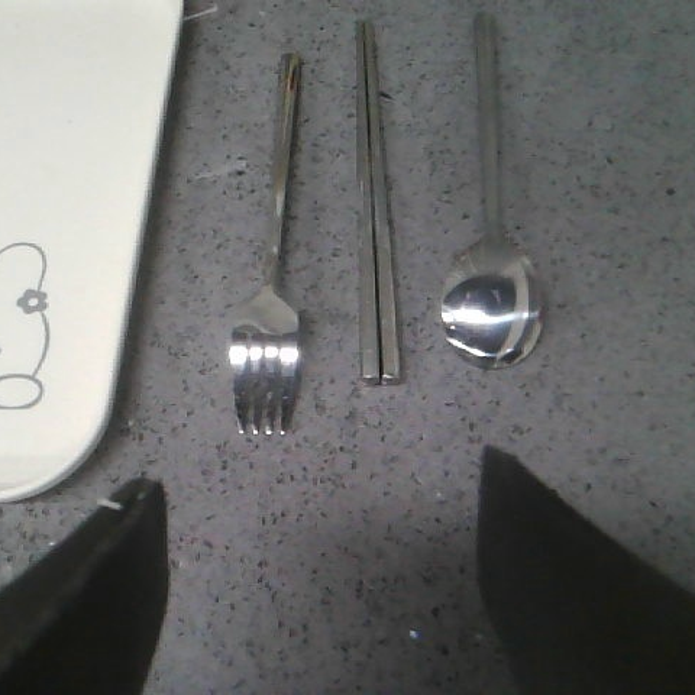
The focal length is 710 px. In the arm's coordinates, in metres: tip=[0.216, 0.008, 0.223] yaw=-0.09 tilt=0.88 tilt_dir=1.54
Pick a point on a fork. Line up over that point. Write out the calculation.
Fork: pixel (264, 354)
Where the gripper would land: (358, 624)
Offset right in the picture ≈ -0.030 m
Offset up in the picture ≈ 0.092 m
Picture right, in the arm's axes = (cos(yaw), sin(yaw)) = (cos(-0.09), sin(-0.09)) = (0.996, -0.090)
Picture up, in the arm's axes = (-sin(yaw), cos(yaw)) = (0.090, 0.996)
Move = offset right × picture right + offset up × picture up = -0.030 × (0.996, -0.090) + 0.092 × (0.090, 0.996) = (-0.022, 0.094) m
New position = tip + move = (0.216, 0.008) + (-0.022, 0.094) = (0.194, 0.102) m
Distance to move = √((-0.022)² + 0.094²) = 0.097 m
Lined up already (within 0.02 m)? 0.097 ≥ 0.02, so no
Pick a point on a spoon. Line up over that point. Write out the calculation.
Spoon: pixel (493, 303)
Where the gripper would land: (358, 624)
Offset right in the picture ≈ 0.054 m
Offset up in the picture ≈ 0.110 m
Picture right, in the arm's axes = (cos(yaw), sin(yaw)) = (cos(-0.09), sin(-0.09)) = (0.996, -0.090)
Picture up, in the arm's axes = (-sin(yaw), cos(yaw)) = (0.090, 0.996)
Move = offset right × picture right + offset up × picture up = 0.054 × (0.996, -0.090) + 0.110 × (0.090, 0.996) = (0.064, 0.105) m
New position = tip + move = (0.216, 0.008) + (0.064, 0.105) = (0.280, 0.113) m
Distance to move = √(0.064² + 0.105²) = 0.123 m
Lined up already (within 0.02 m)? 0.123 ≥ 0.02, so no
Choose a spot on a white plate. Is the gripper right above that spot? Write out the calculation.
White plate: pixel (9, 115)
Where the gripper would land: (358, 624)
Offset right in the picture ≈ -0.148 m
Offset up in the picture ≈ 0.215 m
Picture right, in the arm's axes = (cos(yaw), sin(yaw)) = (cos(-0.09), sin(-0.09)) = (0.996, -0.090)
Picture up, in the arm's axes = (-sin(yaw), cos(yaw)) = (0.090, 0.996)
Move = offset right × picture right + offset up × picture up = -0.148 × (0.996, -0.090) + 0.215 × (0.090, 0.996) = (-0.128, 0.227) m
New position = tip + move = (0.216, 0.008) + (-0.128, 0.227) = (0.088, 0.235) m
Distance to move = √((-0.128)² + 0.227²) = 0.261 m
Lined up (within 0.02 m)? 0.261 ≥ 0.02, so no
